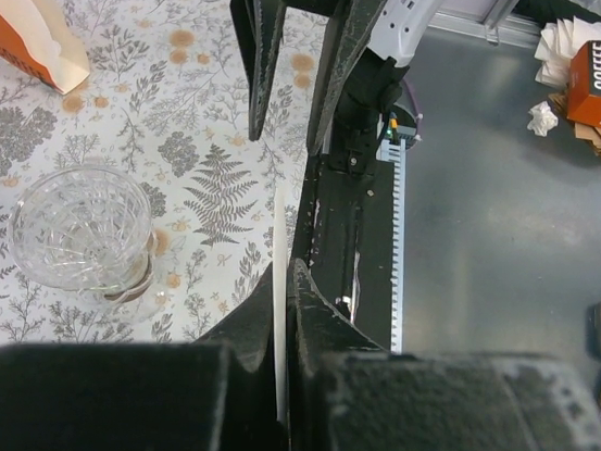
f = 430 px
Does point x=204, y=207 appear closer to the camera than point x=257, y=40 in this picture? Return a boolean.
False
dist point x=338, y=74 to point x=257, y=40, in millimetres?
35 mm.
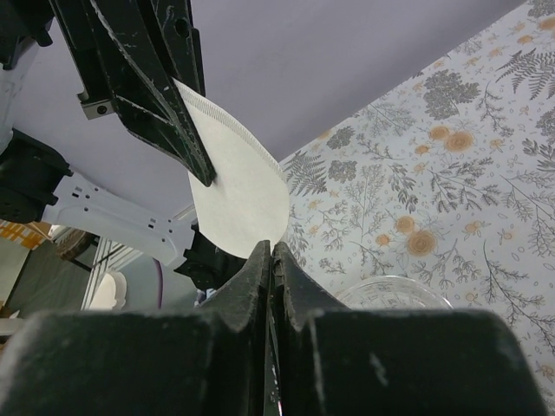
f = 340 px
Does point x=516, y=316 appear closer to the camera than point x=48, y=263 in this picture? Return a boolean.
True
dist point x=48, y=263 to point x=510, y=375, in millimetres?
4551 mm.
